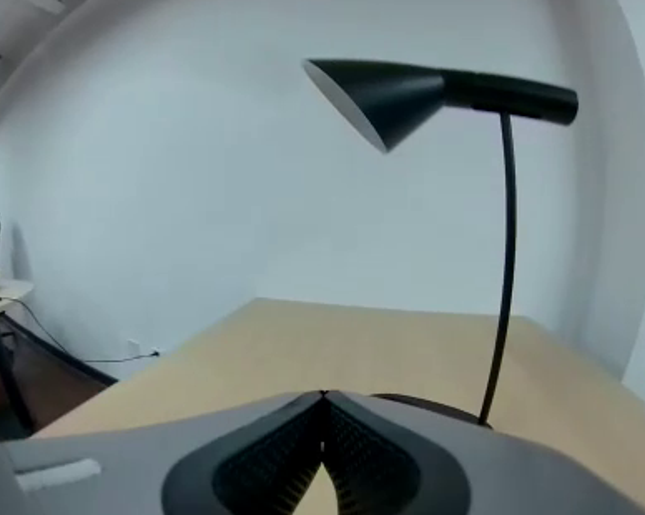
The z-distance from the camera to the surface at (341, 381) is 0.393 m.
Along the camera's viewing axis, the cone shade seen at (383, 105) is 0.216 m out.
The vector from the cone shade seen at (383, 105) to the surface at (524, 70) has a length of 0.850 m.
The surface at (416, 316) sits 0.710 m from the camera.
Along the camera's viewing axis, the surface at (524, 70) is 0.581 m out.
